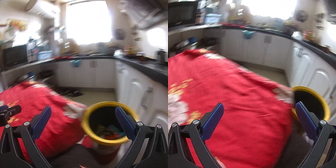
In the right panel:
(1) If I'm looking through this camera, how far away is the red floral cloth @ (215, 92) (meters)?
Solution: roughly 0.272 m
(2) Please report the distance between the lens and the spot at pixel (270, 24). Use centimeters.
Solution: roughly 157.7 cm
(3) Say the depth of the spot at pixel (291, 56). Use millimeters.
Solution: roughly 1246 mm
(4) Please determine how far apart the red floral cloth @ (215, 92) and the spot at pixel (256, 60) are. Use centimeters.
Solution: roughly 140.5 cm
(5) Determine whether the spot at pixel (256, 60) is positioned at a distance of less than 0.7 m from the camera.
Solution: no
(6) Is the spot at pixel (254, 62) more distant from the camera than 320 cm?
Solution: no
